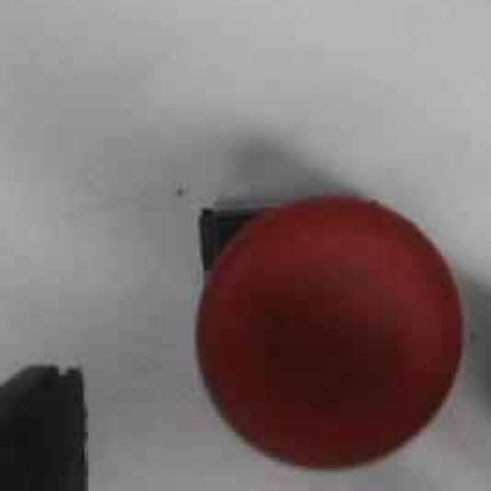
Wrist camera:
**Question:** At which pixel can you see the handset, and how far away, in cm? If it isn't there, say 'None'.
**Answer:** None

**Question:** Where in the image do you see a red button, and how far from the camera (in cm)? If it isn't there, say 'None'.
**Answer:** (326, 328), 12.7 centimetres

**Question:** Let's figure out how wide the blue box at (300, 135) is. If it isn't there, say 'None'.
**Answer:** None

